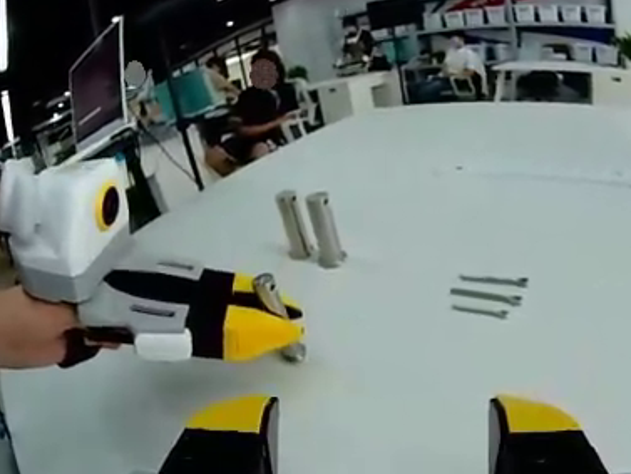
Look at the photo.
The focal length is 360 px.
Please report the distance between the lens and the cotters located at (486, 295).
It's roughly 23.0 centimeters from the lens.

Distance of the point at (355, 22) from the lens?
Roughly 484.2 centimeters from the viewpoint.

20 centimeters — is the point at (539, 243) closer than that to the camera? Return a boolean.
false

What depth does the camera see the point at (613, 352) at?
About 14.7 centimeters from the camera.

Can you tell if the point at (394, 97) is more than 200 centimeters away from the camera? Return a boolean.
true

